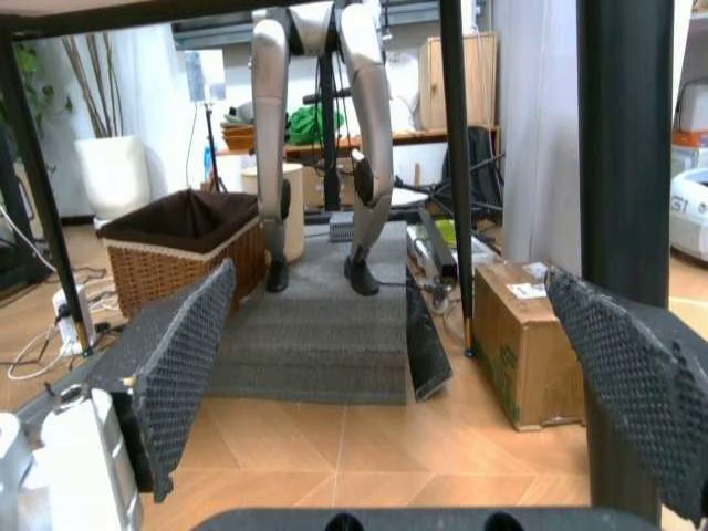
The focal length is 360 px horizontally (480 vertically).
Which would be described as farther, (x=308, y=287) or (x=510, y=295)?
(x=308, y=287)

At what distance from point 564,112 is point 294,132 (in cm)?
162.5

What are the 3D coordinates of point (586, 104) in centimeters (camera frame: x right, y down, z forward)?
(15.1, -7.7, 22.8)

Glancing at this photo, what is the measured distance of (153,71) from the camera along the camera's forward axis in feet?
8.279

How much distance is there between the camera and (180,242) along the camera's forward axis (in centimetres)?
94.9

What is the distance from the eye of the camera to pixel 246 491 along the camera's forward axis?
2.353 ft

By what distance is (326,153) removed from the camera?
5.915ft

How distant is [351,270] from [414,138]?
3.794ft

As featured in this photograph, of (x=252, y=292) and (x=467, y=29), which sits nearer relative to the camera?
(x=252, y=292)

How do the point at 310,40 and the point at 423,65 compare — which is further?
the point at 423,65

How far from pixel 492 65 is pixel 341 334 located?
1.703 meters

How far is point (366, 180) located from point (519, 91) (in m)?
0.601

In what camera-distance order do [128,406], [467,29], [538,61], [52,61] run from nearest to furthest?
[128,406] → [538,61] → [467,29] → [52,61]

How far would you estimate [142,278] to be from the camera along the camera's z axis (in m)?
0.983

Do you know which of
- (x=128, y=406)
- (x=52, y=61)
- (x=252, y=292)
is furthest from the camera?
(x=52, y=61)

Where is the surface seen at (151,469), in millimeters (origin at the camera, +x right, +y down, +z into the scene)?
(-43, 33, 76)

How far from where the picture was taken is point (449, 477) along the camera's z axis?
2.322 ft

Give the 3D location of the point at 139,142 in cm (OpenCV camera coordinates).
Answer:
(-144.3, -62.5, 242.4)

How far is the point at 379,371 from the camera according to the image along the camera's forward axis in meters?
0.878

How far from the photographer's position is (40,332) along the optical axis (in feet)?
4.491

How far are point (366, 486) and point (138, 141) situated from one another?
2.462 meters

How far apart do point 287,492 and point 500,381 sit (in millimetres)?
520

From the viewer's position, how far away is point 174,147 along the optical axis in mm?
2620
